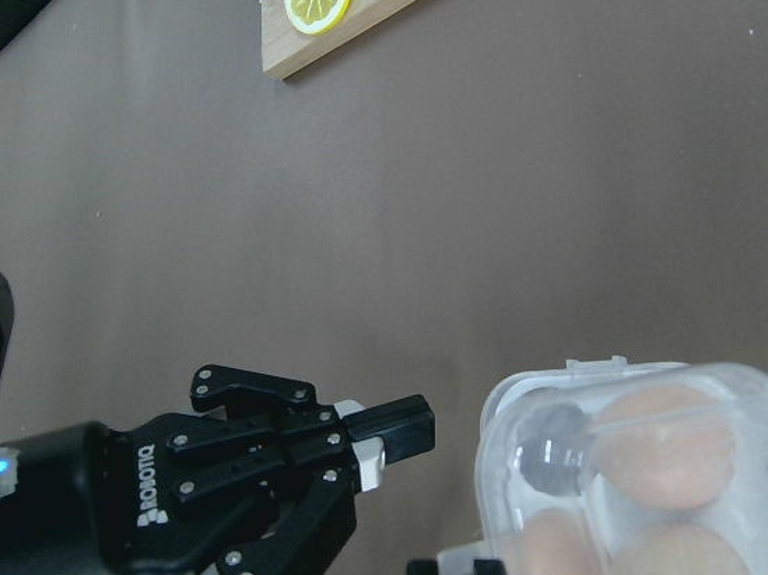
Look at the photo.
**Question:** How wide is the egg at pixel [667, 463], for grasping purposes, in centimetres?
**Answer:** about 4.3 centimetres

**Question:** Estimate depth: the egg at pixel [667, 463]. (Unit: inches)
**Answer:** about 8.1 inches

